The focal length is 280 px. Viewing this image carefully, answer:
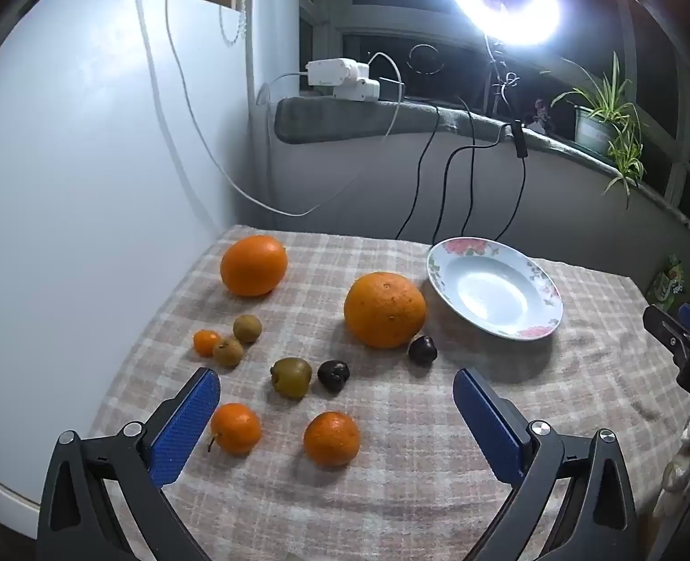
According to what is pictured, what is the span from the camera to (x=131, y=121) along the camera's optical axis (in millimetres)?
183

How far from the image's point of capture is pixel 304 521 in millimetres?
127

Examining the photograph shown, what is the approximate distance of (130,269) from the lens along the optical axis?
228mm

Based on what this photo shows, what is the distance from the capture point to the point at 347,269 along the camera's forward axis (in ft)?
1.123

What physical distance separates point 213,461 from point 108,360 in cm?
15.4

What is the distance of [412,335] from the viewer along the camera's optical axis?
23.8 cm

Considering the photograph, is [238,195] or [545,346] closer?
[545,346]

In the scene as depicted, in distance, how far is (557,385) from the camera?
8.05 inches

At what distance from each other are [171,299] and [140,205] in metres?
0.119

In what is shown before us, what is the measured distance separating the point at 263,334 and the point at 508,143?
502mm

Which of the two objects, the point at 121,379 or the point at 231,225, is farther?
the point at 231,225

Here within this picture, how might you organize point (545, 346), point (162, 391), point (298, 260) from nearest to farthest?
point (162, 391) < point (545, 346) < point (298, 260)

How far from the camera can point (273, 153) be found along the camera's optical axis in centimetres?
47.9

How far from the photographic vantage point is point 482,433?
0.247 feet

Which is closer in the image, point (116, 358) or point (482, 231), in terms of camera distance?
point (116, 358)

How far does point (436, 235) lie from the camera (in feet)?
1.760

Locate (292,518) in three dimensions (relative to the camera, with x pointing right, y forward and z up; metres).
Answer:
(-0.033, 0.128, -0.154)

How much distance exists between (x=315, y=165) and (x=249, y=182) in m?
0.133

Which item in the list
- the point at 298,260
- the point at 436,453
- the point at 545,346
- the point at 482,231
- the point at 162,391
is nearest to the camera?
the point at 436,453

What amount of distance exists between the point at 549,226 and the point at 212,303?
0.637 metres

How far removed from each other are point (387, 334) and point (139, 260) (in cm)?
26.8

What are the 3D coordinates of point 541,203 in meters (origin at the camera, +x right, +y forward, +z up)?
(0.401, 0.447, 0.161)

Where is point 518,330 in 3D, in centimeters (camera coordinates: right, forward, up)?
(18.0, 24.2, -5.0)
